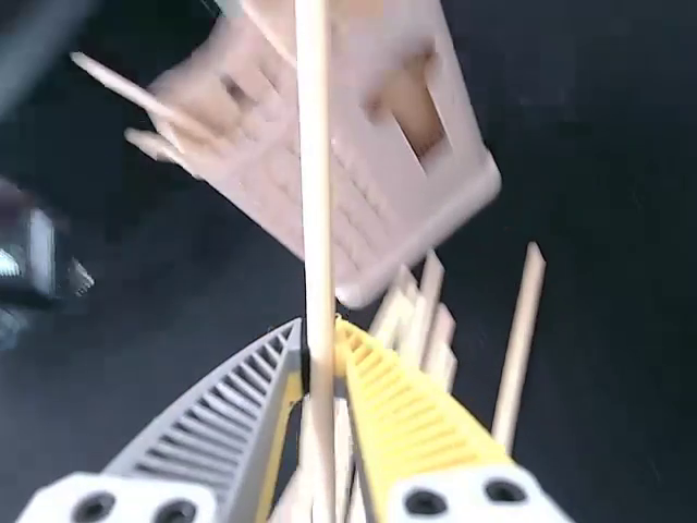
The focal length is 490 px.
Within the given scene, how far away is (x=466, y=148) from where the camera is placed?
1.044ft

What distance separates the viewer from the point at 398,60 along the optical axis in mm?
253

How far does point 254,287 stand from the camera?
0.410m

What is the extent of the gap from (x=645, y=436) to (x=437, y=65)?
214mm

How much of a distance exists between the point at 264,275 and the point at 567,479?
10.15 inches

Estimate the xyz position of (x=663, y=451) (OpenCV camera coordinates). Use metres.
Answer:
(0.155, 0.093, 0.235)

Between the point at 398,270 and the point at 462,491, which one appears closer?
the point at 462,491

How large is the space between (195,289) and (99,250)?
171 millimetres

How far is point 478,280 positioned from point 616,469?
12.6cm

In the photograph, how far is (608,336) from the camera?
0.270 meters

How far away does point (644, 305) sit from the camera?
26.8 centimetres

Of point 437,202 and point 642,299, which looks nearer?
point 642,299

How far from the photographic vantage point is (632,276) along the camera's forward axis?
0.911 ft

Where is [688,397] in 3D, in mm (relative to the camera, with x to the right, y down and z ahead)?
(171, 69, 240)

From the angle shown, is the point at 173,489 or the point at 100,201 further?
the point at 100,201

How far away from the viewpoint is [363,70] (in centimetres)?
24.7

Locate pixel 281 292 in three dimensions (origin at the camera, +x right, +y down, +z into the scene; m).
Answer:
(-0.044, 0.030, 0.393)

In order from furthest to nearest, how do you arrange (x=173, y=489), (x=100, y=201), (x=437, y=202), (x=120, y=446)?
(x=100, y=201) → (x=120, y=446) → (x=437, y=202) → (x=173, y=489)

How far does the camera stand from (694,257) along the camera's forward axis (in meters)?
0.267

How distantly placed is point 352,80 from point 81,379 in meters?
0.380

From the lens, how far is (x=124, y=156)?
1.659 feet

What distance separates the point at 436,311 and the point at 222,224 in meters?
0.233

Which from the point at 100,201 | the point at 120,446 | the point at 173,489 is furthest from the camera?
the point at 100,201
